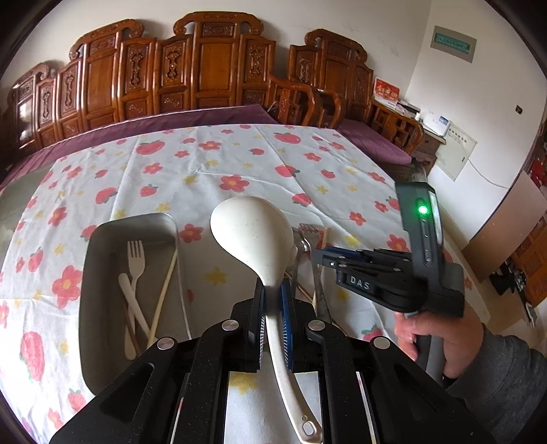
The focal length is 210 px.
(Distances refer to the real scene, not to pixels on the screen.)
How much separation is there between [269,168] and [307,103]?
0.557m

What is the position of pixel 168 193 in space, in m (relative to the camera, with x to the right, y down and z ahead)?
(-0.184, -0.068, 0.334)

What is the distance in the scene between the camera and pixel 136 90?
2.555 ft

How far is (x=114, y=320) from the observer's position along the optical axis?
0.179 m

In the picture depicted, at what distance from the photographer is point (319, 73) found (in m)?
1.072

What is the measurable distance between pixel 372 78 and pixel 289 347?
184.3 cm

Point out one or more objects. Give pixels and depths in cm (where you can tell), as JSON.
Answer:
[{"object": "white panel", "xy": [456, 150]}, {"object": "white cloth", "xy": [239, 161], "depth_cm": 43.5}, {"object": "white wall", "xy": [444, 51]}, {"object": "grey metal tray", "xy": [102, 239], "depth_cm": 20.4}, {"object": "cream plastic ladle", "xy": [253, 236], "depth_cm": 11.7}]

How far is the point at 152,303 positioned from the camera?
0.680 ft

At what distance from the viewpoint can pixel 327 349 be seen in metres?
0.063

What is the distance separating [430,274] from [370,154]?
0.947 meters

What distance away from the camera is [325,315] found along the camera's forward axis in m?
0.235

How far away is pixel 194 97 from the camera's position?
0.951m

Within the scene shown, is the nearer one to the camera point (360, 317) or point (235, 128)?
point (360, 317)

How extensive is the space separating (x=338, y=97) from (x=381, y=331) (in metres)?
0.851

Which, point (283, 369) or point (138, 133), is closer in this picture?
point (283, 369)

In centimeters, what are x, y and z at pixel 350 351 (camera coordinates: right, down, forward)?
(2.7, 4.2, 6.2)

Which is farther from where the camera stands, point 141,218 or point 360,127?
point 360,127

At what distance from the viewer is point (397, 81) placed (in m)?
1.252
